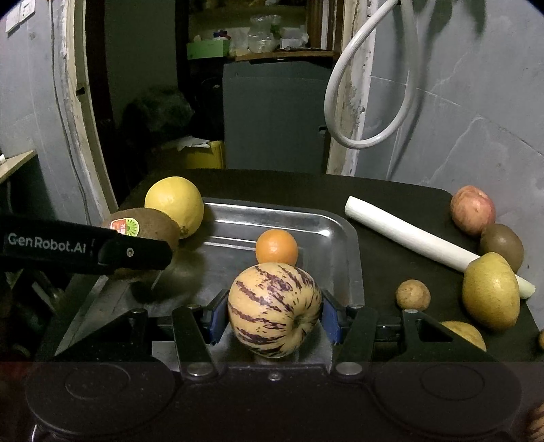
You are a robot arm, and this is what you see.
- Which is the far one, the point at 348,239 or the point at 90,152?
= point at 90,152
- Which of these is closer to the viewer: the point at 423,177 or the point at 178,122?
= point at 423,177
- From this vantage point, how far off is the point at 159,39? Report lengths in centimetres.
= 120
- what is distance of the point at 396,381 to the camera
Report lengths in centimetres.
= 5
- Let me check the distance from the point at 90,152 to the point at 396,381. Report lengths in centimetres.
= 83
- Range to the point at 307,283? Report lengths in centimetres.
= 12
